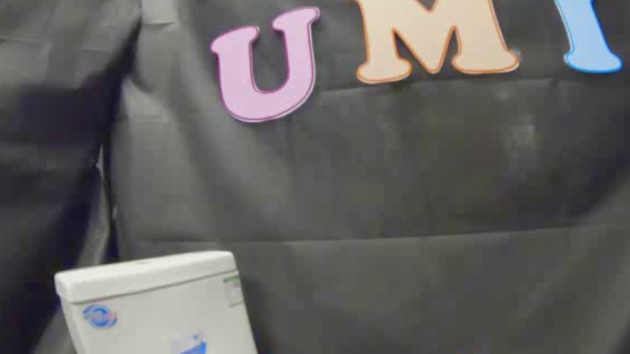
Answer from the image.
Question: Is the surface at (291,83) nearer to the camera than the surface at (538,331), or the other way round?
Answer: The surface at (538,331)

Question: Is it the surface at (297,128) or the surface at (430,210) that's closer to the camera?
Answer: The surface at (430,210)

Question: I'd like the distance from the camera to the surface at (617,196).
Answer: Approx. 57.0 cm

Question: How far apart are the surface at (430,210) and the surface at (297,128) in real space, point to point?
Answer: Approx. 35.8 cm

